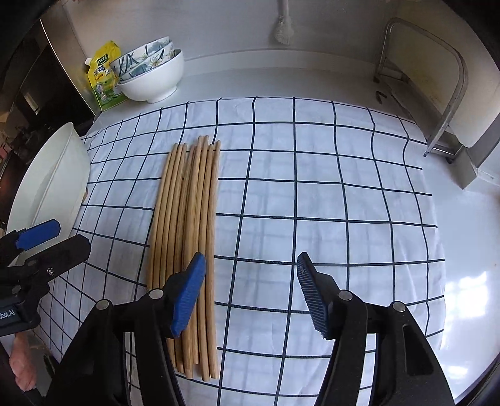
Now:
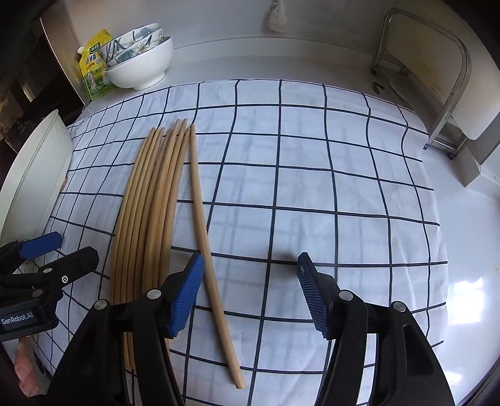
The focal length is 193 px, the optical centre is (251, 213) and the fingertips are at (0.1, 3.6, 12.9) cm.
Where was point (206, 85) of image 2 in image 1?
[224, 102]
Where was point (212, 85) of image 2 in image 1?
[230, 102]
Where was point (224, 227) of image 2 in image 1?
[253, 236]
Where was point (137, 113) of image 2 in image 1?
[156, 128]
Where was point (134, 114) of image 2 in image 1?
[153, 128]
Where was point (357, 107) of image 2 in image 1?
[363, 123]
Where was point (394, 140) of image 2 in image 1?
[396, 151]
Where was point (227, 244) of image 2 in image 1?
[257, 250]
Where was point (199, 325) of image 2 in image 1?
[235, 321]
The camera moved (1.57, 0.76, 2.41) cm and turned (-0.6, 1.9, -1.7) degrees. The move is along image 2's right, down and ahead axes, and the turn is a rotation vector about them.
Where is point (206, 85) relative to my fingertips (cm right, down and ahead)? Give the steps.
Match in image 1: (224, 102)
Lens distortion: too large to triangulate
Depth ≈ 18.3 cm
Right of the camera ≈ -5.2 cm
Down from the camera ≈ -14.9 cm
From the fingertips = (right, down, depth) - fingertips = (-5.2, -14.9, 18.3) - (0.1, 3.6, 12.9) = (-5.3, -18.5, 5.4) cm
Is that point where the fingertips would close? no
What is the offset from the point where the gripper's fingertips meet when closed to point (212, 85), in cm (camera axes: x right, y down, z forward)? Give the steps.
Match in image 1: (230, 102)
Lens distortion: too large to triangulate
Depth ≈ 18.2 cm
Right of the camera ≈ -4.5 cm
Down from the camera ≈ -14.7 cm
From the fingertips = (right, down, depth) - fingertips = (-4.5, -14.7, 18.2) - (0.1, 3.6, 12.9) = (-4.6, -18.3, 5.3) cm
Is that point where the fingertips would close? no
